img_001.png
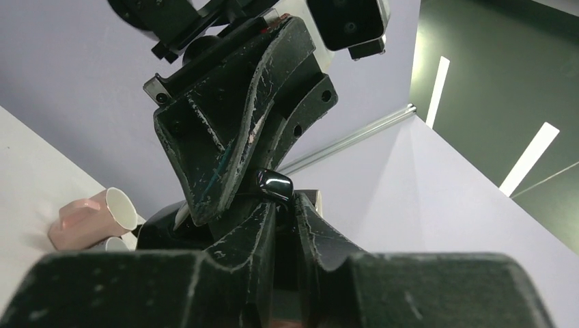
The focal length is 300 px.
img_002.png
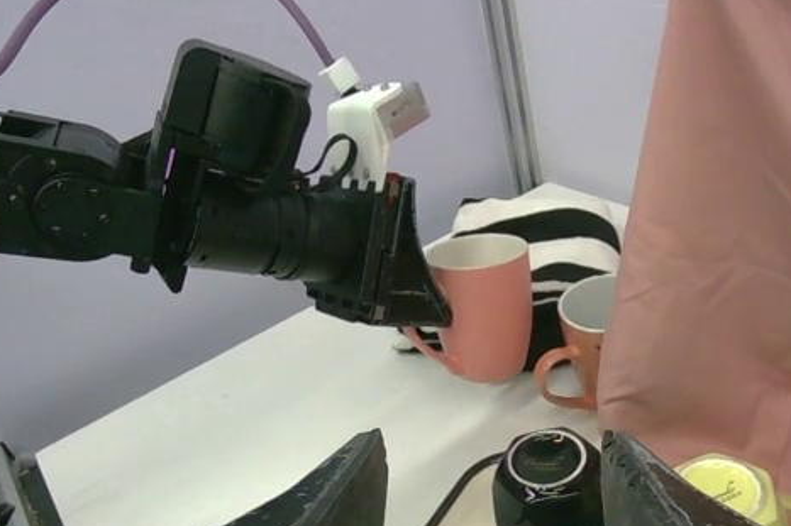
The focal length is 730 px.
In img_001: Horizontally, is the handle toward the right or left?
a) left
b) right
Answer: a) left
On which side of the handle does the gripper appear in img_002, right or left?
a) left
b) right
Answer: a) left
